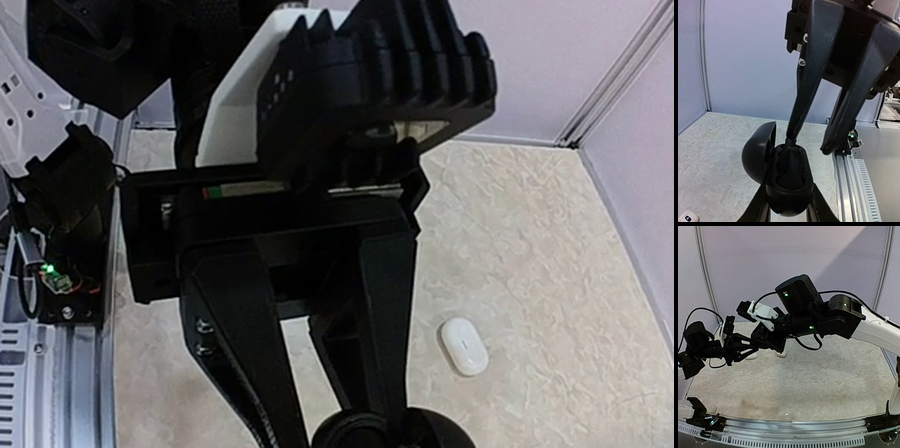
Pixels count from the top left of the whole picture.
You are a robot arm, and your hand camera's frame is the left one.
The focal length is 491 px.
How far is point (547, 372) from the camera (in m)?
0.527
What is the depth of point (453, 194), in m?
0.646
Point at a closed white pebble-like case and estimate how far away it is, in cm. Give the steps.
Location: (463, 346)
Endpoints: (447, 354), (481, 338)
Apparent span = √((481 - 447)² + (354 - 338)²) = 38 px
Real span ≈ 4.0 cm
Depth = focal length · real span / apparent span = 491 · 4.0 / 38 = 51.7 cm
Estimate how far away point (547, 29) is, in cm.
62.6
